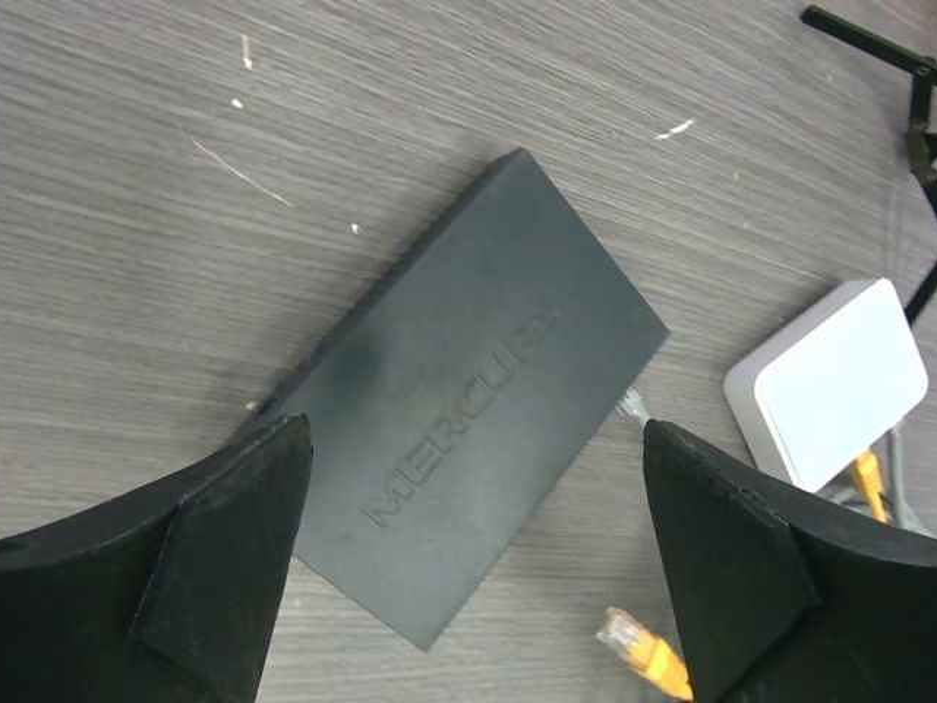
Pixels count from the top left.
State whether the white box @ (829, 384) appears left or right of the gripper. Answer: Right.
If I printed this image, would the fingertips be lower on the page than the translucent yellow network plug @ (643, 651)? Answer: No.
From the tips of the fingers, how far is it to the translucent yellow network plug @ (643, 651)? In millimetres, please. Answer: 120 millimetres.
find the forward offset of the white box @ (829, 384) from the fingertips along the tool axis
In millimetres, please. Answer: 105 millimetres.
